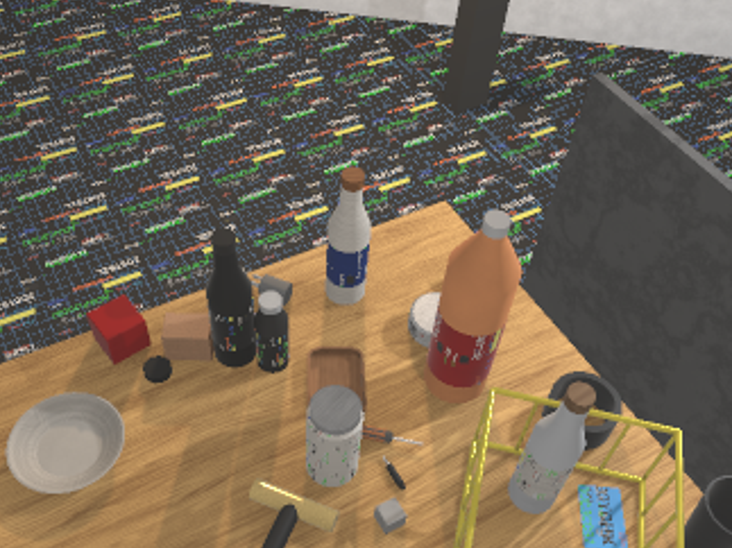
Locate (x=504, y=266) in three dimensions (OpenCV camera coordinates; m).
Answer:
(0.156, -0.008, 0.907)

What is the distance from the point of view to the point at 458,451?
103.9 cm

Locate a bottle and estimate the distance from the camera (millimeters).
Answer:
[472, 311], 939 millimeters

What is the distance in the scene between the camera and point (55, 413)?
1.023 meters

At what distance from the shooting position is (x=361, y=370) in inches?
43.39

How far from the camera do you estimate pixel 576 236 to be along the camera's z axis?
4.996 feet

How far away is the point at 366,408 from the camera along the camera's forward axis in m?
1.060

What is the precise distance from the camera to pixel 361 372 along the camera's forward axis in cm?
110.2

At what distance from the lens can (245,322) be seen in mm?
1041

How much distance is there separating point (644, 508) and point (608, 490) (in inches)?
1.88

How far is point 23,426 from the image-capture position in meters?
1.000

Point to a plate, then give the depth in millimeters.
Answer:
(64, 442), 1004 millimeters

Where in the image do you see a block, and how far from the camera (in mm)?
[118,329], 1062 mm

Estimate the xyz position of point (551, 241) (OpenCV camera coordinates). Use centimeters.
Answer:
(36.9, -6.3, 159.7)

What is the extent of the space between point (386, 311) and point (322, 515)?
351 mm
